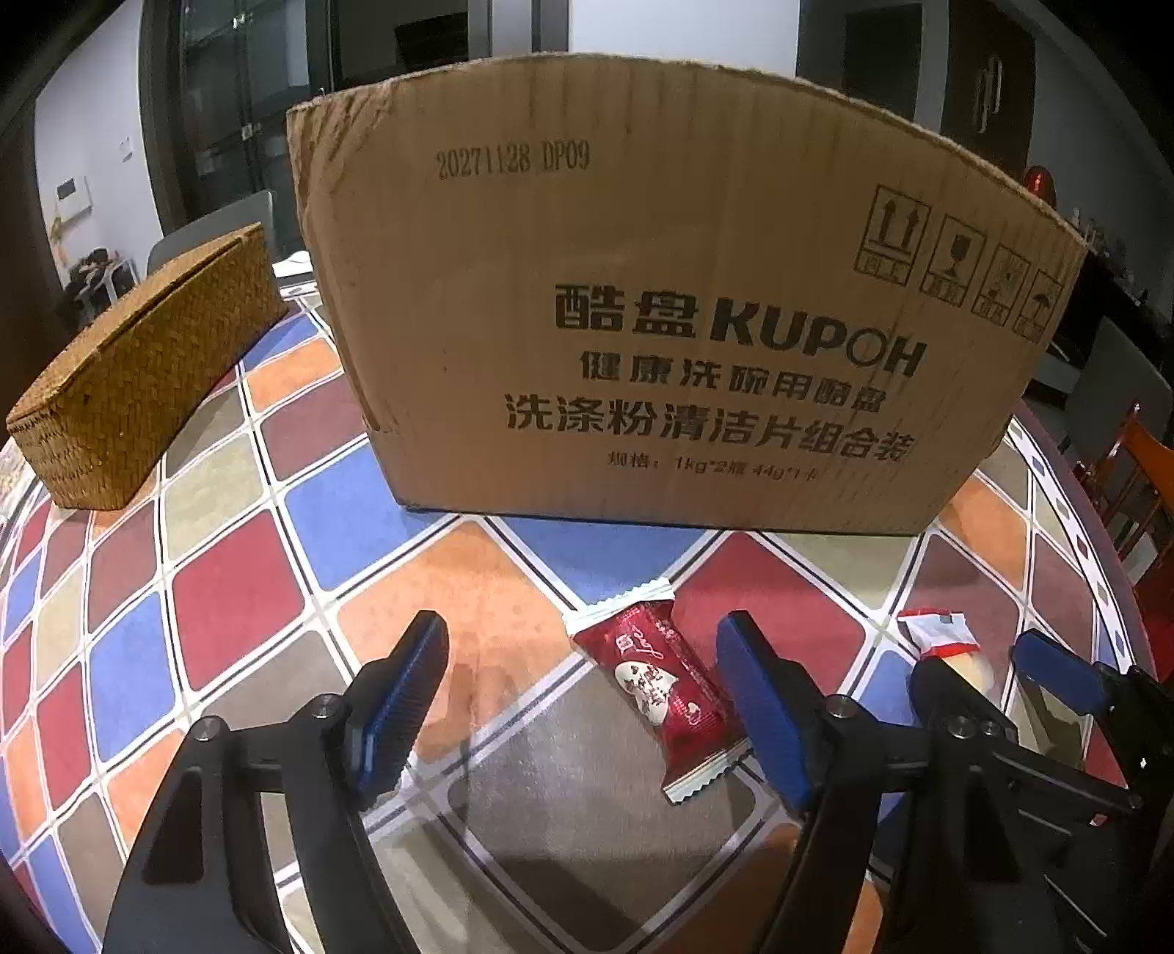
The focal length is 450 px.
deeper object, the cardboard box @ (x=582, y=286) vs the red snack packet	the red snack packet
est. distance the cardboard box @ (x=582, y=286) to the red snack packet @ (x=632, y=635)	93 millimetres
